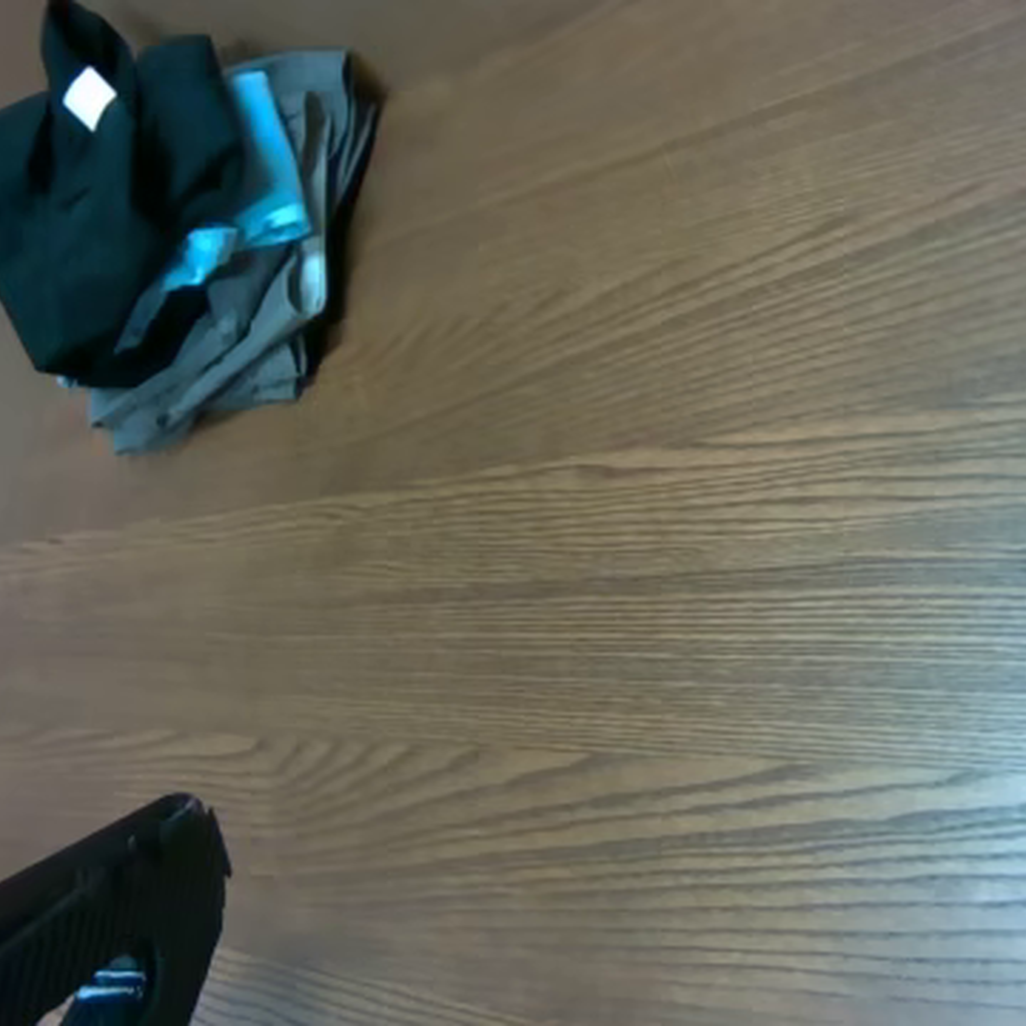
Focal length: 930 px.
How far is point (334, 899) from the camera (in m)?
0.509
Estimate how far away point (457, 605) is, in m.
0.538
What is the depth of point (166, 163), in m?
0.609
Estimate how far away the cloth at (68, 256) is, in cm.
65.2
